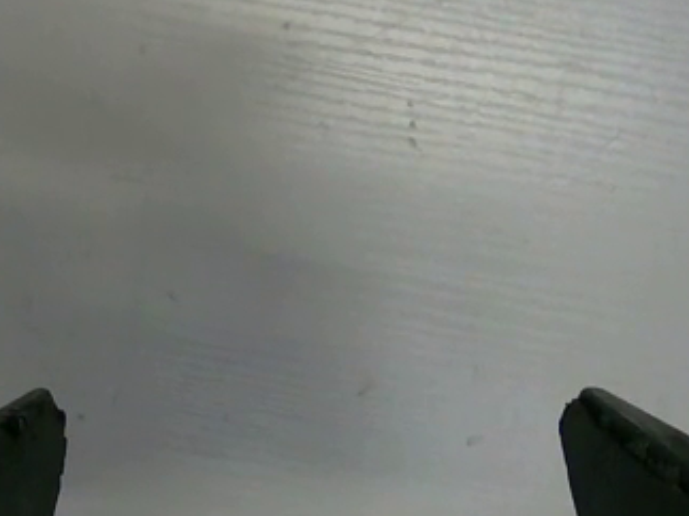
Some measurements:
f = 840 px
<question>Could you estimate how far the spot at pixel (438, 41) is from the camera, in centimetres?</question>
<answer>23.2 centimetres</answer>
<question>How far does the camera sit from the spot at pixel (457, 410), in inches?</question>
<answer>10.1 inches</answer>
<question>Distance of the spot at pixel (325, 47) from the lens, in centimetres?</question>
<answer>22.9 centimetres</answer>
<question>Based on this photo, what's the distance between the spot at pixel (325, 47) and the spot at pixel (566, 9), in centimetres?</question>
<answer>6.8 centimetres</answer>
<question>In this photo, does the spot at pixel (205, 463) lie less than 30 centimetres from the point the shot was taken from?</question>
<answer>Yes</answer>
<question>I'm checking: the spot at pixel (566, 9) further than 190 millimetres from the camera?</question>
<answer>Yes</answer>
